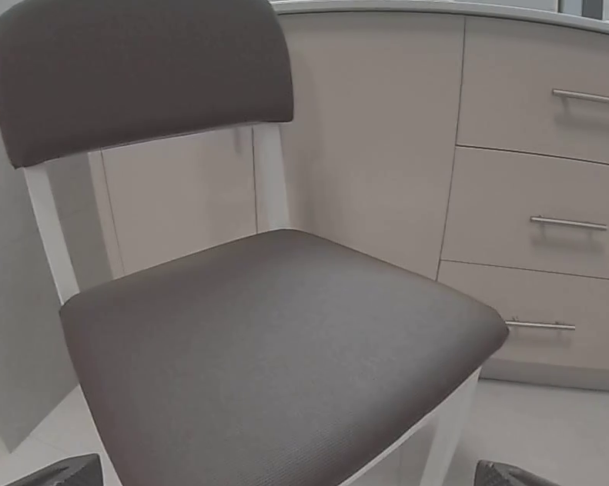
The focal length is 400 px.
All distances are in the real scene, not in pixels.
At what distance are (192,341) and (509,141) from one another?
0.611m

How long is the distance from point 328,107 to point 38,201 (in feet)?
1.638

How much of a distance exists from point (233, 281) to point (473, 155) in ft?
1.587

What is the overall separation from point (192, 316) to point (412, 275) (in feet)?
0.841

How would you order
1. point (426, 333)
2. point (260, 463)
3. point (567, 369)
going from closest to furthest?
point (260, 463) < point (426, 333) < point (567, 369)

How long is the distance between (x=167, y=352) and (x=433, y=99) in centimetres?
58.4

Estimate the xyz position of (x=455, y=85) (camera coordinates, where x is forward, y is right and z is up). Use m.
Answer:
(0.635, 0.256, 0.267)

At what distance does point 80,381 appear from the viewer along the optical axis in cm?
31.6

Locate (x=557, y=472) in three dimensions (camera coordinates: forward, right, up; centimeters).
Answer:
(65.1, 51.5, -45.0)

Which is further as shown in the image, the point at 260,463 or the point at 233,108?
the point at 233,108

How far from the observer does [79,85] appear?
38.0 centimetres

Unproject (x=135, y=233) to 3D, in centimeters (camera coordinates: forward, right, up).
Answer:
(89.9, -40.1, 2.6)

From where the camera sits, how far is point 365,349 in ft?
1.091

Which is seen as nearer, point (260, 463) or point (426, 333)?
point (260, 463)

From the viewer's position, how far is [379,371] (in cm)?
30.4

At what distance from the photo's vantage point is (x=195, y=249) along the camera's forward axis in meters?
0.883

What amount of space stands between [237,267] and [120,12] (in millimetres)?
331

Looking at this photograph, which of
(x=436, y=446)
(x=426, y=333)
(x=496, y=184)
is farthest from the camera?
(x=496, y=184)

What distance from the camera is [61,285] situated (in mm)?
436

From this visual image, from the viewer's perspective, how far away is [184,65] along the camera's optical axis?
45.5cm

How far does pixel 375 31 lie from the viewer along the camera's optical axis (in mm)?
629

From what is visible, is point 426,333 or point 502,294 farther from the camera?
point 502,294

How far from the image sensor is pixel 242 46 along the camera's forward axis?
0.499m
